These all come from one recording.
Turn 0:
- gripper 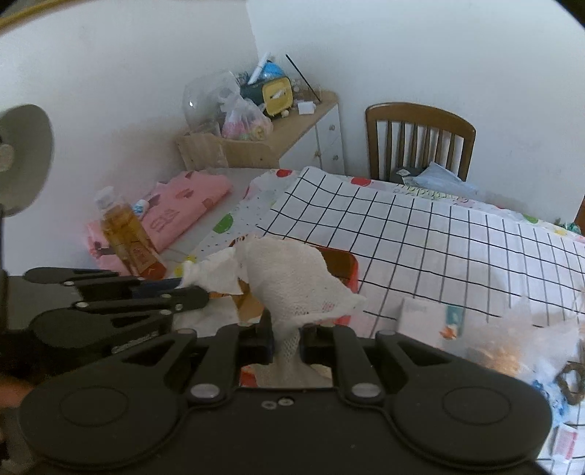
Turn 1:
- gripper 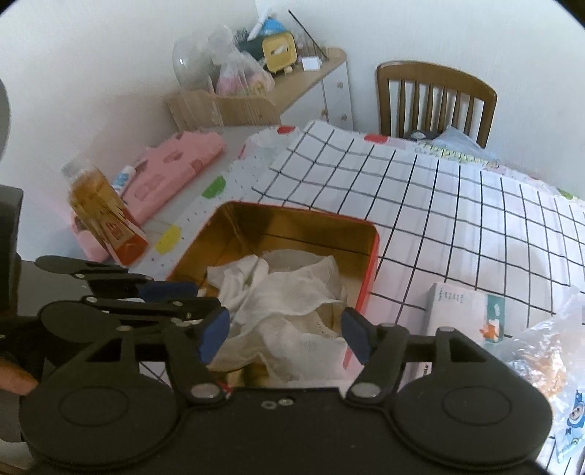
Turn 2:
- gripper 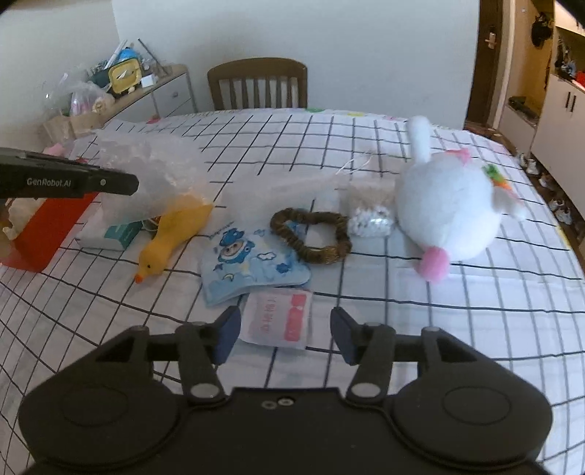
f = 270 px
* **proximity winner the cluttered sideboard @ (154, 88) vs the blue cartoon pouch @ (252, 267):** The blue cartoon pouch
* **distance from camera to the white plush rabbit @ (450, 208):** 19 cm
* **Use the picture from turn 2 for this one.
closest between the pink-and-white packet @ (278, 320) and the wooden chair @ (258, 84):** The pink-and-white packet
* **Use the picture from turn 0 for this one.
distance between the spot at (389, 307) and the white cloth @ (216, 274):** 24 cm
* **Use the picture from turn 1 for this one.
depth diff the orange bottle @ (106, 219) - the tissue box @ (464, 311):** 10 cm
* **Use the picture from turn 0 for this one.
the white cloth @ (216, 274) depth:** 23 cm
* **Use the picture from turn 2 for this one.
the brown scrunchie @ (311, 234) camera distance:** 26 cm
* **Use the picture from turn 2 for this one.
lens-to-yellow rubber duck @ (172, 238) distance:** 25 cm
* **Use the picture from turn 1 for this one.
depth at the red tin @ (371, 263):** 23 cm
